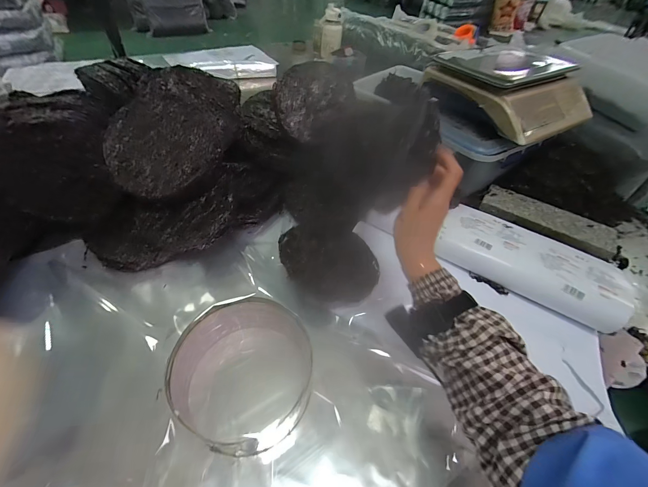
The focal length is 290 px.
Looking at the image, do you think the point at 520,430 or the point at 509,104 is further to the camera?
the point at 509,104

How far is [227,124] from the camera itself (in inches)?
28.10

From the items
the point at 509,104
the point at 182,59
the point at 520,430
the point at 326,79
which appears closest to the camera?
the point at 520,430

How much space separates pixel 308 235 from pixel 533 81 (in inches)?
25.60

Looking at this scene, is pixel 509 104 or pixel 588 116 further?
pixel 588 116

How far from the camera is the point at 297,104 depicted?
72.7 centimetres

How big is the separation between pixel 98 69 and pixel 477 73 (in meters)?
0.949

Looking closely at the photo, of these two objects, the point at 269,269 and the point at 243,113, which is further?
the point at 243,113

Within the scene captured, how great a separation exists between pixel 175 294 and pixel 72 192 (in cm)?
30.5

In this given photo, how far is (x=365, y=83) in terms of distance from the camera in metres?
1.094

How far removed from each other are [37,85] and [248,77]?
784 mm

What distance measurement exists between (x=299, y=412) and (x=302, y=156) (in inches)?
22.11

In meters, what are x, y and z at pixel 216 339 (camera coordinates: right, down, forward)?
(-0.168, 0.149, 0.455)

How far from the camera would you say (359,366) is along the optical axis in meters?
0.477

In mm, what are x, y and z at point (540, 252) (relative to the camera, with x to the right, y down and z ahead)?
(442, 18, 597)

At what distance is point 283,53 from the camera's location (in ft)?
5.312

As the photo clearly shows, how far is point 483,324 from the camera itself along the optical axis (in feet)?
1.030

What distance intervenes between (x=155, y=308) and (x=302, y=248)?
288 millimetres

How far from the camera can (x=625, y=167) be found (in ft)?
2.694

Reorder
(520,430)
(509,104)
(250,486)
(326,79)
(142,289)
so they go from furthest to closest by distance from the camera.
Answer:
(326,79) > (509,104) > (142,289) > (250,486) > (520,430)

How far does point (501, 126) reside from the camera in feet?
2.227

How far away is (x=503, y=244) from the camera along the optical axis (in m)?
0.612

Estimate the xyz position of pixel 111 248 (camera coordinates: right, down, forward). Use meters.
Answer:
(-0.409, 0.010, 0.564)
